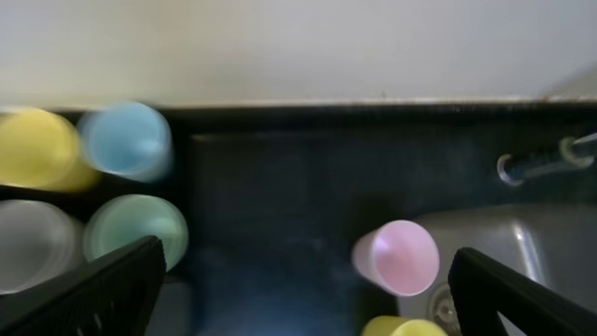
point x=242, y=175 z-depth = 42 centimetres
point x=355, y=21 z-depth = 26 centimetres
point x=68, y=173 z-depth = 30 centimetres
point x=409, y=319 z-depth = 33 centimetres
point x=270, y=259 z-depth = 39 centimetres
